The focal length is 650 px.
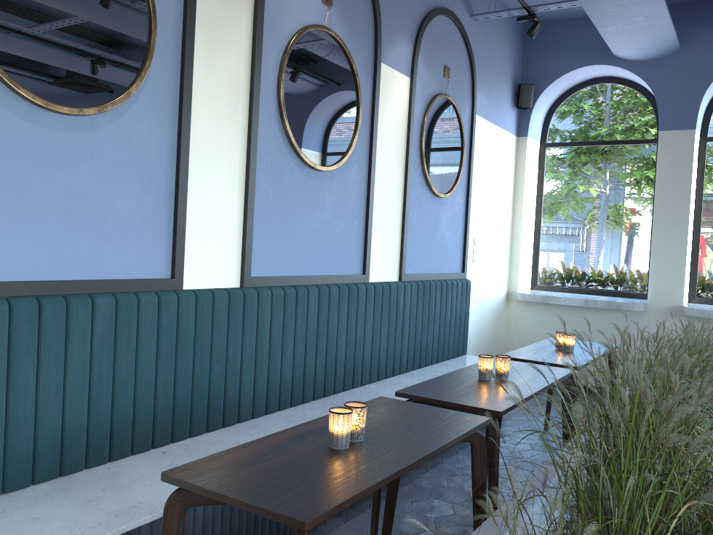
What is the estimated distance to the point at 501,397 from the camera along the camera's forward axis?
2914 millimetres

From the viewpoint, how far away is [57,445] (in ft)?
8.03

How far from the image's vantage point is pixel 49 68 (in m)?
2.39

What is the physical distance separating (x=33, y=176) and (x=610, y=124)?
6.23 m

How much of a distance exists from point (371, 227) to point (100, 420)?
2.35 metres

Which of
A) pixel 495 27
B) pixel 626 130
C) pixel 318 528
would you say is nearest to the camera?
pixel 318 528

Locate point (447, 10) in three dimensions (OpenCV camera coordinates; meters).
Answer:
(0.75, -2.10, 5.27)

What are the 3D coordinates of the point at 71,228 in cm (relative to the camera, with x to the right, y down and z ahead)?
(-112, -15, 252)

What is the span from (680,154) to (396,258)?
130 inches

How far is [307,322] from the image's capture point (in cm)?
379

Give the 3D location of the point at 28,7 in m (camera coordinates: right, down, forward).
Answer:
(-1.18, -0.93, 2.30)

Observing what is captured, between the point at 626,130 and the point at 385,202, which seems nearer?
the point at 385,202

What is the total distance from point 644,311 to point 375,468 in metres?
5.30

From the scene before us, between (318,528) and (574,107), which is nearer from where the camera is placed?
(318,528)

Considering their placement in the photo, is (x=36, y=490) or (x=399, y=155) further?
(x=399, y=155)

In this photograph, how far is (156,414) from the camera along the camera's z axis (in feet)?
9.37

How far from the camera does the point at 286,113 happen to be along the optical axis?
3572mm

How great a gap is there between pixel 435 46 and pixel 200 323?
3256 mm

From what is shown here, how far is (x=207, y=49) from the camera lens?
308 centimetres

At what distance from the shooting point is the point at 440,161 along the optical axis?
17.6 feet

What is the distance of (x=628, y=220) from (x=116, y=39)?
19.1 ft

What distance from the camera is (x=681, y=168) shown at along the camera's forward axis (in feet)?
20.4

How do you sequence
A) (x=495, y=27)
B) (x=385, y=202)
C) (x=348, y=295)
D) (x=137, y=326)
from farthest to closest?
1. (x=495, y=27)
2. (x=385, y=202)
3. (x=348, y=295)
4. (x=137, y=326)
